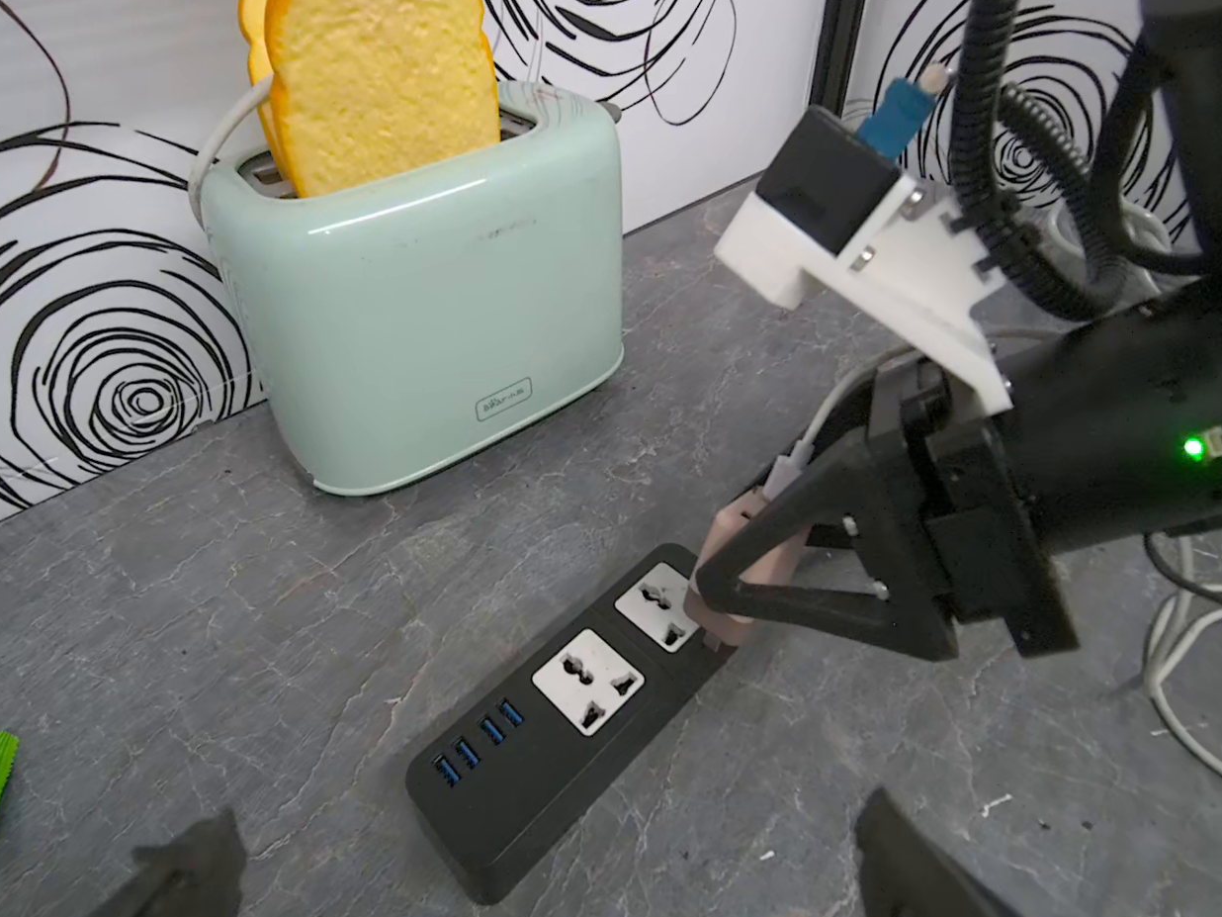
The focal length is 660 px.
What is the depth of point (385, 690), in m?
0.307
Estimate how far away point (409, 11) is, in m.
0.280
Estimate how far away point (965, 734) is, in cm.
27.4
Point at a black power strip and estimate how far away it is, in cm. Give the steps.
Pixel: (552, 730)
Opposite edges: (518, 662), (624, 768)
Size in pixels = √((624 − 518)² + (768 − 662)²) = 150 px
Real size ≈ 5.6 cm
Distance from the camera = focal length × real size ÷ size in pixels = 660 × 5.6 ÷ 150 = 24.6 cm
